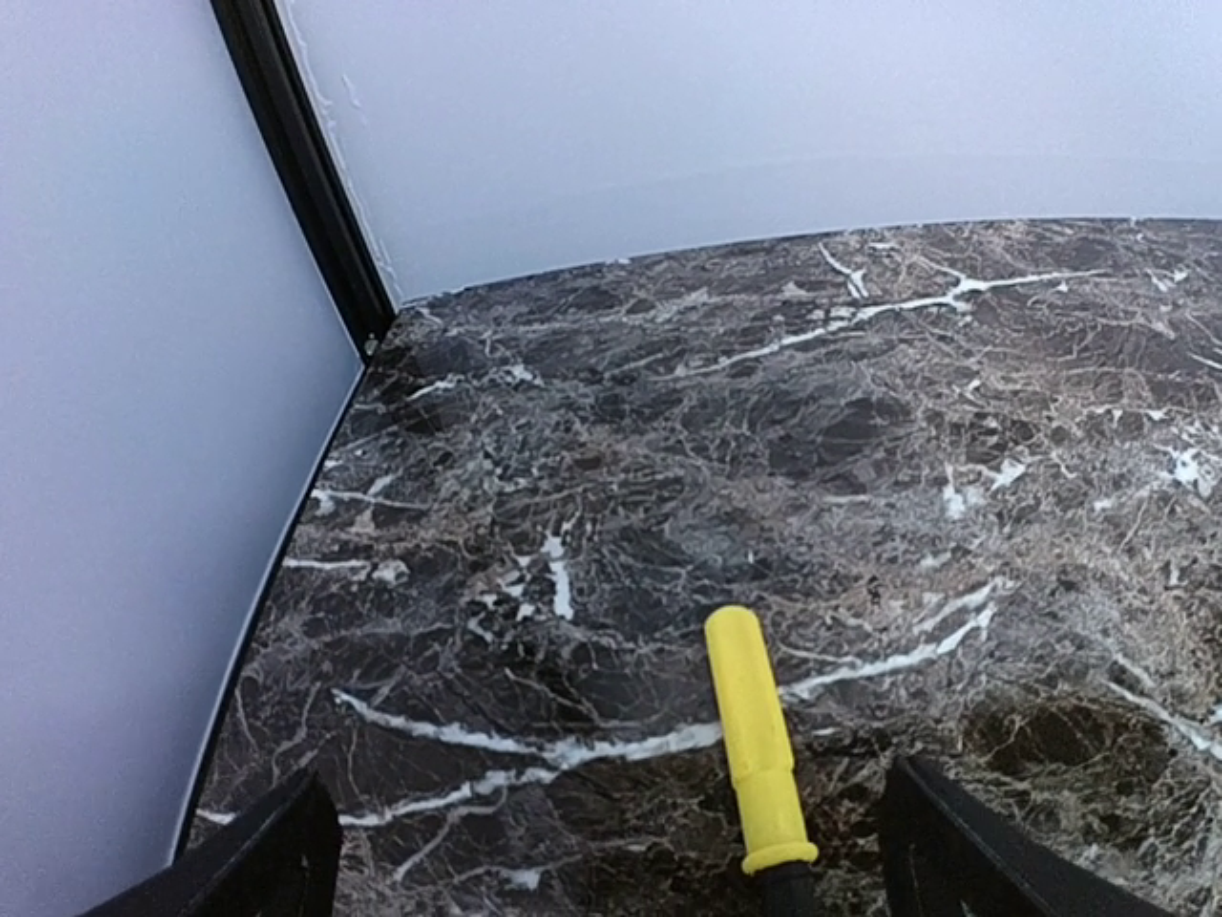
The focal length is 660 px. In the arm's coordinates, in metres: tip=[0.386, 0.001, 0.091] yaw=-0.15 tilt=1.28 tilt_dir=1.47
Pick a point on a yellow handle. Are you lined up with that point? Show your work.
Yellow handle: pixel (753, 721)
Going straight down, the gripper lands at: (666, 899)
Offset right in the picture ≈ 0.028 m
Offset up in the picture ≈ 0.043 m
Picture right, in the arm's axes = (cos(yaw), sin(yaw)) = (cos(-0.15), sin(-0.15)) = (0.989, -0.149)
Picture up, in the arm's axes = (-sin(yaw), cos(yaw)) = (0.149, 0.989)
Move = offset right × picture right + offset up × picture up = 0.028 × (0.989, -0.149) + 0.043 × (0.149, 0.989) = (0.034, 0.038) m
Goal = tip + move = (0.386, 0.001) + (0.034, 0.038) = (0.420, 0.039) m
Length of the move = √(0.034² + 0.038²) = 0.051 m
Lined up (within 0.02 m)? 0.051 ≥ 0.02, so no
